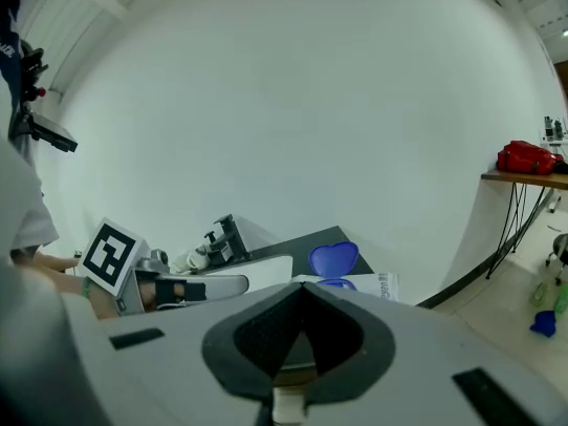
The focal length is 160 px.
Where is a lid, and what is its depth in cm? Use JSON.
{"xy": [335, 260], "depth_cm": 32.1}
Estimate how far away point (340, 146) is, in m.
0.567
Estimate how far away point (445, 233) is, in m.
0.664
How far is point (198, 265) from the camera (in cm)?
57.3
